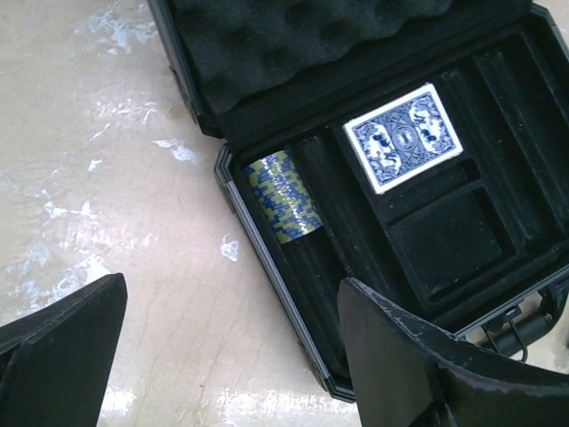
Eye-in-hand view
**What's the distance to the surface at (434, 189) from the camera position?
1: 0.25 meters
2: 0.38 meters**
2

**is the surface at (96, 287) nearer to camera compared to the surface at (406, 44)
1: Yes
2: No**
1

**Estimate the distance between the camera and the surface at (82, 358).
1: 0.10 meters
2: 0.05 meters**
1

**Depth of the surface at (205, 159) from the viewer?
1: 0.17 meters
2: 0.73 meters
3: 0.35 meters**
3

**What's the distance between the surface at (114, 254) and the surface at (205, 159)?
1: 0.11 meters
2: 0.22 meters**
1

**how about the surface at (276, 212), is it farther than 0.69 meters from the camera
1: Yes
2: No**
2

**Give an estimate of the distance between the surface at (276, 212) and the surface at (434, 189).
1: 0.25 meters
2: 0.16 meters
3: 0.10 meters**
2

